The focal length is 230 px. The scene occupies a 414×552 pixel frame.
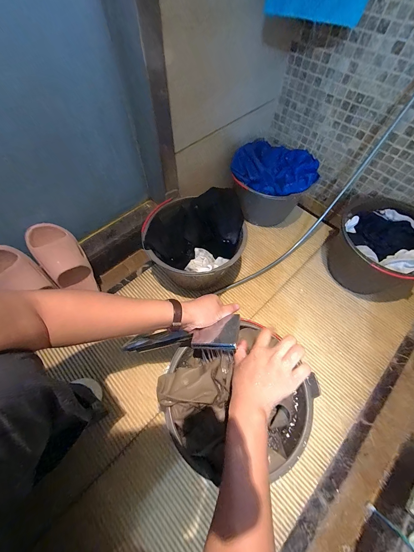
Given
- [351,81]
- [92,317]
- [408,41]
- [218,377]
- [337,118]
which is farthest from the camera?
[337,118]

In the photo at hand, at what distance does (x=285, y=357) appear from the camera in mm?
349

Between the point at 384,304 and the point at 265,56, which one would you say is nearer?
the point at 265,56

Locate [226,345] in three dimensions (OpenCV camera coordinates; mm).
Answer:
(33, 117, 390)

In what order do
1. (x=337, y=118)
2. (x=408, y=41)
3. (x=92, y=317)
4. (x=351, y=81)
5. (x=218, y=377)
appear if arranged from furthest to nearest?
(x=337, y=118)
(x=351, y=81)
(x=408, y=41)
(x=218, y=377)
(x=92, y=317)

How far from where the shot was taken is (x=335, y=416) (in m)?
0.56

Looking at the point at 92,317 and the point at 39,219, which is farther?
the point at 39,219

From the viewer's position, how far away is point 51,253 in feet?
1.79

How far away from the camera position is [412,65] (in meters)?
0.52

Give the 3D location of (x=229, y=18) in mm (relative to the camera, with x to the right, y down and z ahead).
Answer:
(44, -518, 467)

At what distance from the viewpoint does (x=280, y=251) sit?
786mm

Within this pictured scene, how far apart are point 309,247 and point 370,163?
11.58 inches

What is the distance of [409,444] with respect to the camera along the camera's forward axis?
1.731ft

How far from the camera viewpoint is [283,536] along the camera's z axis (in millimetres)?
454

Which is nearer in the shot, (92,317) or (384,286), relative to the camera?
(92,317)

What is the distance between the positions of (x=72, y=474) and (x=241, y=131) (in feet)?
3.26

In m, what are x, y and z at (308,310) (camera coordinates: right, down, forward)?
(0.307, 0.104, 0.701)

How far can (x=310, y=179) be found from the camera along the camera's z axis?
696 millimetres

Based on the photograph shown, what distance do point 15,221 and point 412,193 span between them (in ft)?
3.48

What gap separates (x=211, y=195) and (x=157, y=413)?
1.800ft

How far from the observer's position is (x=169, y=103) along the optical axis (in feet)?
1.69

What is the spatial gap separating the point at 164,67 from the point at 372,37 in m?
0.49

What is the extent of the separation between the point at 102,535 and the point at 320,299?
0.75 m
